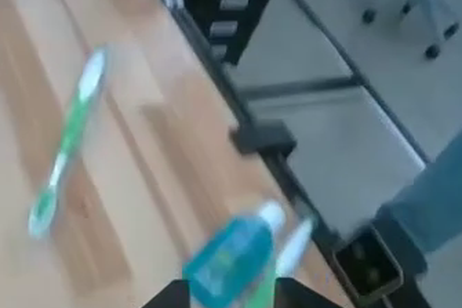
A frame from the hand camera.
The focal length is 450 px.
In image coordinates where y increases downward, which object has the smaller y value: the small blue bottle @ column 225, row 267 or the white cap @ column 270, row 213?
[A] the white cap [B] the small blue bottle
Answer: A
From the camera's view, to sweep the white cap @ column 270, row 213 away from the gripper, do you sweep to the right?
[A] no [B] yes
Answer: B
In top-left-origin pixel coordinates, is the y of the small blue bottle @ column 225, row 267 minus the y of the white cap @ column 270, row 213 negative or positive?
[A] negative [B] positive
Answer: B
